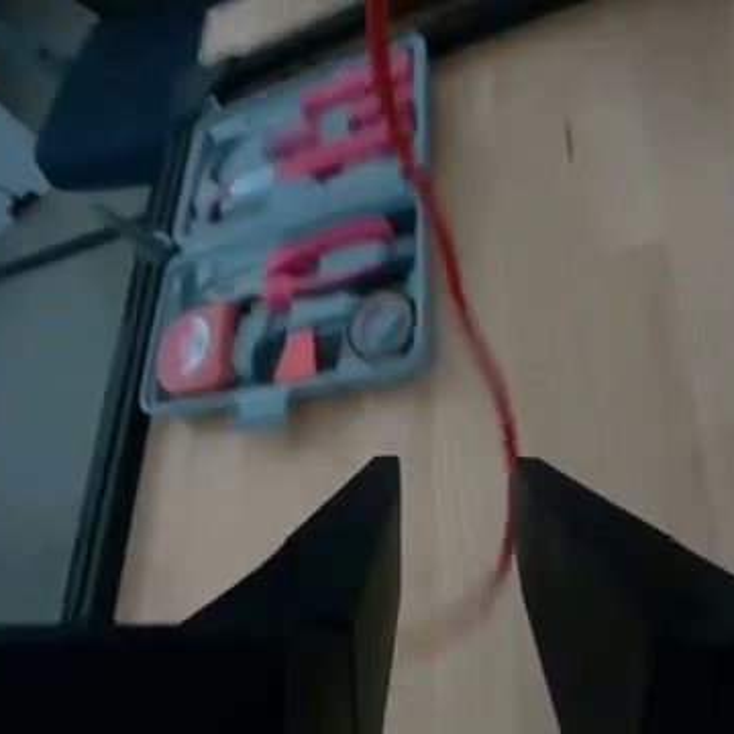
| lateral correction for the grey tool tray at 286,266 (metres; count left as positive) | 0.085 |
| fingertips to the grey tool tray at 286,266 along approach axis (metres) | 0.325 |
